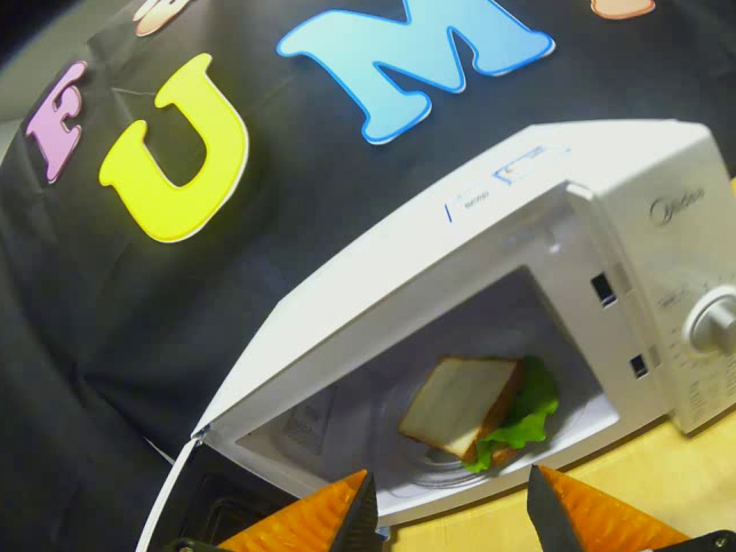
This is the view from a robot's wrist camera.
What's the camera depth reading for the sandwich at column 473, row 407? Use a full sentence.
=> In this image, the depth of the sandwich at column 473, row 407 is roughly 29.2 centimeters.
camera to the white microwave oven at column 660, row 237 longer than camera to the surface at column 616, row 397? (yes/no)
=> No.
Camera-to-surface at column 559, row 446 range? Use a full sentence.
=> The surface at column 559, row 446 appears at a camera distance of 24.0 centimeters.
